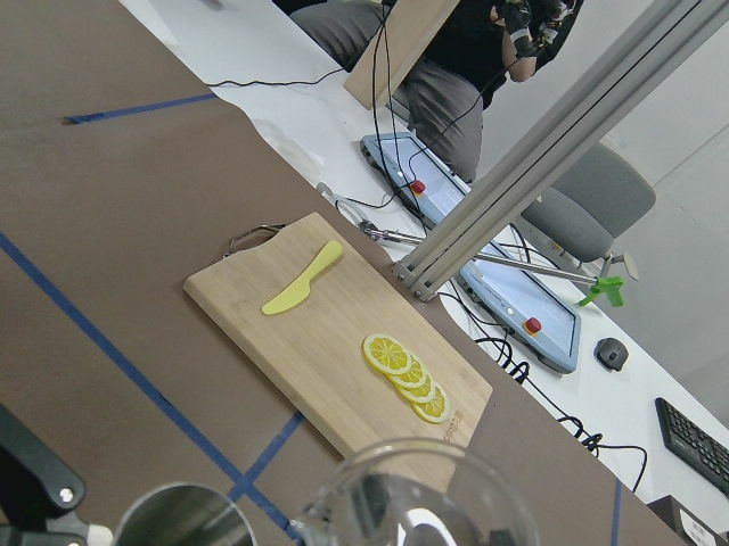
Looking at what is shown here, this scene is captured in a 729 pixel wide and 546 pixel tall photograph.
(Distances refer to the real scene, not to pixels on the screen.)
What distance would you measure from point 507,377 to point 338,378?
1.013 ft

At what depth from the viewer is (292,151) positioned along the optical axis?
3.124ft

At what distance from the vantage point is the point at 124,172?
575 mm

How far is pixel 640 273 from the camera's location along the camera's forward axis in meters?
2.489

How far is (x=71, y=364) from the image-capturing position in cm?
41.4

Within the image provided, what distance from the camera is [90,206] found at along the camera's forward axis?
520 mm

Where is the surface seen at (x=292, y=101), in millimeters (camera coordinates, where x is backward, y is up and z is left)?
(-1125, 363, 157)

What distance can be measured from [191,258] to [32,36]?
35.3 centimetres

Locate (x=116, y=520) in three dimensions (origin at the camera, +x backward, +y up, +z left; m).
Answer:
(-0.364, -0.173, 0.173)

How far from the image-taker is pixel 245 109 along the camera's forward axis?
39.41 inches

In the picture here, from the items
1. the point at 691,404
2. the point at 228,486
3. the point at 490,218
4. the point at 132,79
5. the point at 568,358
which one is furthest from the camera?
the point at 691,404

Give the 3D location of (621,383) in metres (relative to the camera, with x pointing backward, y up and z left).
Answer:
(-1.168, -0.250, -0.567)

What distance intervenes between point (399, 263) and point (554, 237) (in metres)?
1.751

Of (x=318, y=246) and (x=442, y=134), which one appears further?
(x=442, y=134)

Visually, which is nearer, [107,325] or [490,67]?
[107,325]

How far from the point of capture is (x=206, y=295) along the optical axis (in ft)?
1.672

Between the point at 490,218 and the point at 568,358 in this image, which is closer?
the point at 490,218

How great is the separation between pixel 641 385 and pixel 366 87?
0.967m

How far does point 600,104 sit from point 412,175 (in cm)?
62.6

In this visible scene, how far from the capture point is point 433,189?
3.850 ft

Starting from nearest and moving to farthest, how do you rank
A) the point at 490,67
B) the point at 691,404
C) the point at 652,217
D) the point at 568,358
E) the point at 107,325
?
the point at 107,325, the point at 568,358, the point at 691,404, the point at 490,67, the point at 652,217

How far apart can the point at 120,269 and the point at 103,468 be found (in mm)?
189

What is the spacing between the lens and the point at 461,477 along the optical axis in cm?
56.3
